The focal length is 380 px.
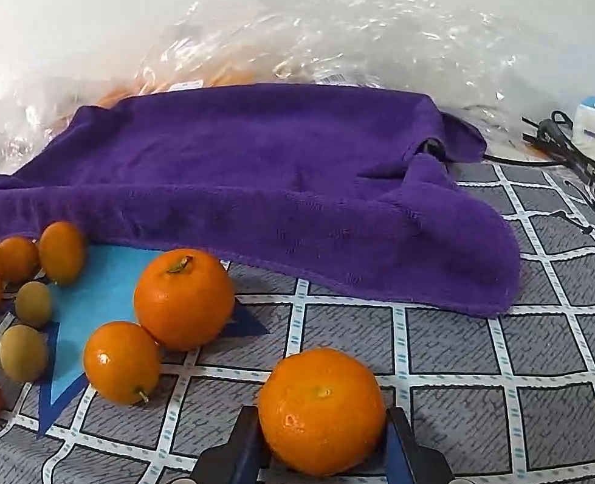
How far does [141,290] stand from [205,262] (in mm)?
28

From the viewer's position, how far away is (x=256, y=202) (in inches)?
6.61

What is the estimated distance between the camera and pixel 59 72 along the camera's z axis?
0.51 m

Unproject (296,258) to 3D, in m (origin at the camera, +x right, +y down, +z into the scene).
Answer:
(0.000, 0.008, 0.170)

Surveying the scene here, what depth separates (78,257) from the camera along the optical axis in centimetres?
19.0

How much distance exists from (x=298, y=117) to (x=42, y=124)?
0.31 m

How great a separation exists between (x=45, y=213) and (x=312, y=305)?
19.6 centimetres

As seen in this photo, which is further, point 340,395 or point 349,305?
point 349,305

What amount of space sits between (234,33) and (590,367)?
46.9cm

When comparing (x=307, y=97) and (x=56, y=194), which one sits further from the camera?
(x=307, y=97)

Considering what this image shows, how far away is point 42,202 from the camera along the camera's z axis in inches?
8.47

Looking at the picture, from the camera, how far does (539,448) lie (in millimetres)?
95

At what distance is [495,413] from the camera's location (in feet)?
0.36

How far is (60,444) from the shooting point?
111 millimetres

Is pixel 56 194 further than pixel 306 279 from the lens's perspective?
Yes

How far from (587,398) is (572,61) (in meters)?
0.47

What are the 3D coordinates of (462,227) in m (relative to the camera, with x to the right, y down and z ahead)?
(0.068, -0.008, 0.146)

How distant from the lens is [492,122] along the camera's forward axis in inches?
13.04

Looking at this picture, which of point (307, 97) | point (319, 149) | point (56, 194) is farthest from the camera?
point (307, 97)

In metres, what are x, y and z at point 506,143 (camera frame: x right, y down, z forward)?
(0.190, -0.101, 0.304)

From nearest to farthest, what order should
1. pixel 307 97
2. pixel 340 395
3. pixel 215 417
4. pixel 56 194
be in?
pixel 340 395
pixel 215 417
pixel 56 194
pixel 307 97

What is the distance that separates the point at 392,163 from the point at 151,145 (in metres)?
0.23

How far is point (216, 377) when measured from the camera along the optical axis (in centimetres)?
13.6
